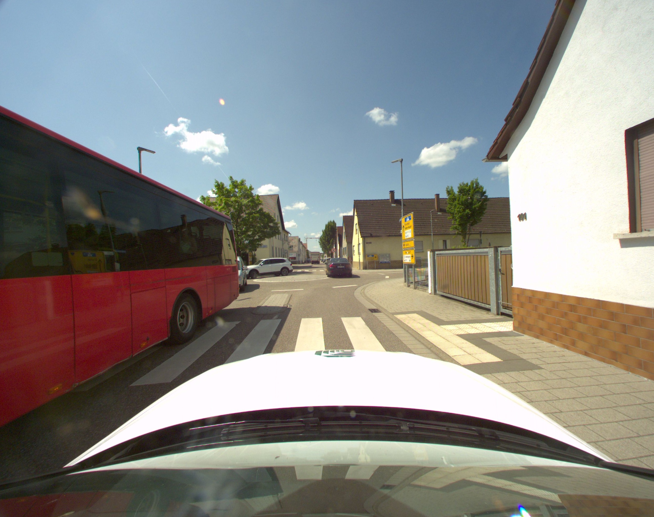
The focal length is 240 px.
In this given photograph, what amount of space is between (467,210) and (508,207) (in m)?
23.0

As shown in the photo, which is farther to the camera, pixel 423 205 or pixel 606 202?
pixel 423 205

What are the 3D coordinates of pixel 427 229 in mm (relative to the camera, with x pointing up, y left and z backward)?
(3300, -11554, -29395)

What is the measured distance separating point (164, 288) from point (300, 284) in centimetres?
1034

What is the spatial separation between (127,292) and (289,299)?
5.92 m

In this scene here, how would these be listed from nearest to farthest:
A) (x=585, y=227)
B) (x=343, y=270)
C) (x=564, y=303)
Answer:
(x=585, y=227)
(x=564, y=303)
(x=343, y=270)

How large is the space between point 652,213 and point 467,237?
29528mm

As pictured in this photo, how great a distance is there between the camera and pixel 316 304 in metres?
8.14

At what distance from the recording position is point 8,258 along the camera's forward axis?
1988 mm

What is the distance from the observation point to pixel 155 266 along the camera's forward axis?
12.6 ft

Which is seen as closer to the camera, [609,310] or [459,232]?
[609,310]

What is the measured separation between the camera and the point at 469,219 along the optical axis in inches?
1011

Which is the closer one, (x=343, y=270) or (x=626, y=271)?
(x=626, y=271)

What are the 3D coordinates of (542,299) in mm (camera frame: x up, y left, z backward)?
(-694, -3470, -4031)

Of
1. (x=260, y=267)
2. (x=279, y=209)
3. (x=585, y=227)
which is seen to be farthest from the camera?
(x=279, y=209)

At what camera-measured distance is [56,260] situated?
2.39 m

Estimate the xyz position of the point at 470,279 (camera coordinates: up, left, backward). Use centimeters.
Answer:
(-64, -397, -698)

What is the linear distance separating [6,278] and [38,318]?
1.40ft

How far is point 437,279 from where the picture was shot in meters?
8.94

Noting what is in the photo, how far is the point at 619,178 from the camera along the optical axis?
117 inches

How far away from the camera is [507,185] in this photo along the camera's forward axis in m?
4.65

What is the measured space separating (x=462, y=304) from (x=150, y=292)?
7.48m

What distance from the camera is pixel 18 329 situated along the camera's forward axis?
6.69 feet
